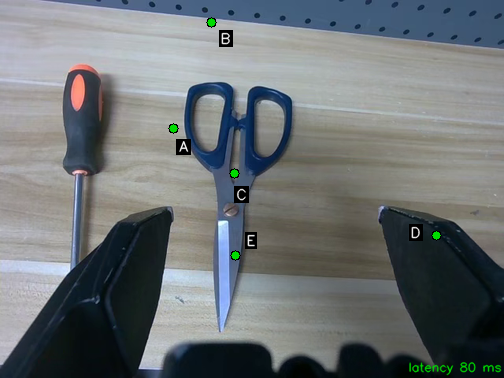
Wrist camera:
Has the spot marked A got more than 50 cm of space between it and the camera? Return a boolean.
False
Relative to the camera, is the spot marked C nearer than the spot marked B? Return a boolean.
True
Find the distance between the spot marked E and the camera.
Approx. 19.0 cm
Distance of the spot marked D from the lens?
Approx. 7.4 cm
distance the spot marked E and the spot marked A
Approx. 10.4 cm
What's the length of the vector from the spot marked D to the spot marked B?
Approx. 26.9 cm
